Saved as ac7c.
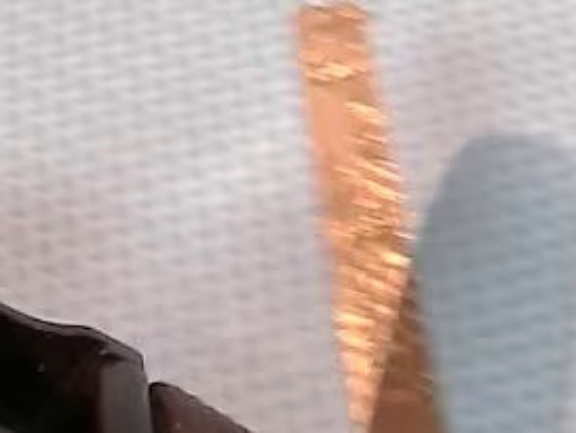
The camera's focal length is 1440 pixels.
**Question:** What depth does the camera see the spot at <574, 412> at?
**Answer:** around 18.7 cm

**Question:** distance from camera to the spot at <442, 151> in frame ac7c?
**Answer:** around 21.6 cm

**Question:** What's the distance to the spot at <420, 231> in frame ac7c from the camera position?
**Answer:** around 20.8 cm

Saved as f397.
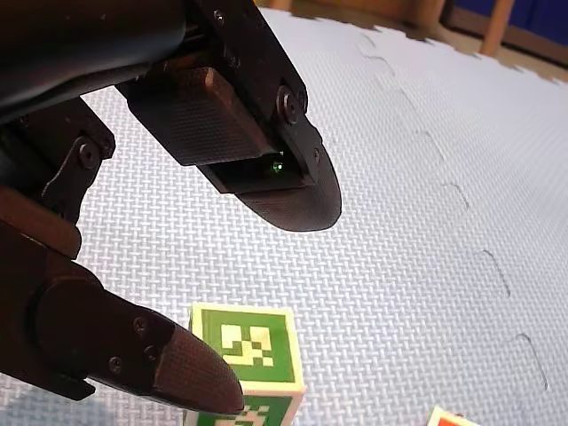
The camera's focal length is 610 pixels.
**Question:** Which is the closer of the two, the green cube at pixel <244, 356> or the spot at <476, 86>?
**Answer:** the green cube at pixel <244, 356>

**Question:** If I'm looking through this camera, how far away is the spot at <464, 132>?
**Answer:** around 38.6 cm

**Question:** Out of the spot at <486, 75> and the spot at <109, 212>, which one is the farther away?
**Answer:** the spot at <486, 75>

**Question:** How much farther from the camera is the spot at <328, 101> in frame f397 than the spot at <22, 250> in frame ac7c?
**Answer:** 16.2 cm

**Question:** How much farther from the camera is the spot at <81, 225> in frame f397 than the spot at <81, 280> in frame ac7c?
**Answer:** 4.0 cm

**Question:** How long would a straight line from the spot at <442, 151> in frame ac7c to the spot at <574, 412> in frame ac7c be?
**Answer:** around 4.8 cm

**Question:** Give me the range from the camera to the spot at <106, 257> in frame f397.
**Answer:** around 24.2 cm

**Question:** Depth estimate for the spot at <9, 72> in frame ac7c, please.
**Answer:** around 23.9 cm

